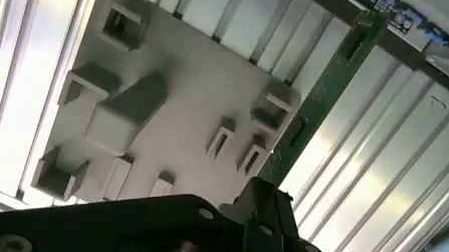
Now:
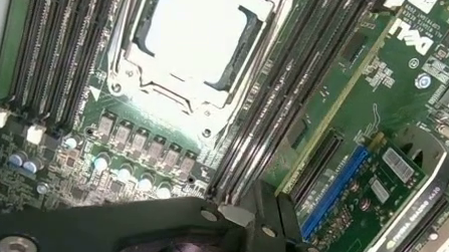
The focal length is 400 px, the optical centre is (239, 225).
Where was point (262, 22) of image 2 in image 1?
out of view
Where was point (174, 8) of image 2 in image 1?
out of view
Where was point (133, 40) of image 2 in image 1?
out of view
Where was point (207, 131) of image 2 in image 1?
out of view
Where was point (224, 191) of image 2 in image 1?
out of view
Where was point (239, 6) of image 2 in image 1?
out of view
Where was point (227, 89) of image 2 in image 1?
out of view
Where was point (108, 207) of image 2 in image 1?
on the gripper
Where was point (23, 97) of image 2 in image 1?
out of view
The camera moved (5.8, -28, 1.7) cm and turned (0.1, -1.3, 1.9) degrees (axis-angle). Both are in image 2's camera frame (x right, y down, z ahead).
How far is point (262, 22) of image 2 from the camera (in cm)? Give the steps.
Match in image 1: out of view, so can't triangulate
Depth ≈ 20.1 cm
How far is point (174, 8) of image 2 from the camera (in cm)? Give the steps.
Match in image 1: out of view, so can't triangulate
Depth ≈ 19.6 cm
